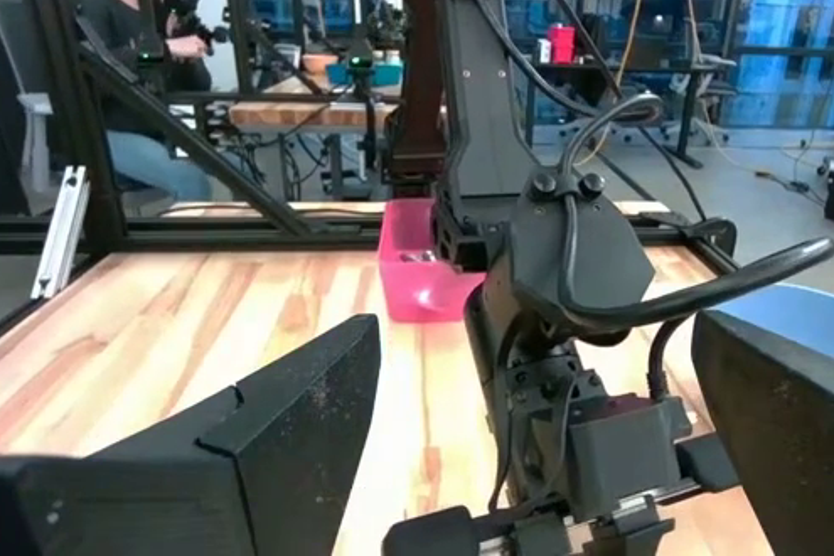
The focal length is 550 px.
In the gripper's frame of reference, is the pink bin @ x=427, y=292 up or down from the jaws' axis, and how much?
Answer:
167 mm down.
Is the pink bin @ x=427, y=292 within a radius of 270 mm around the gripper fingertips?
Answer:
No.
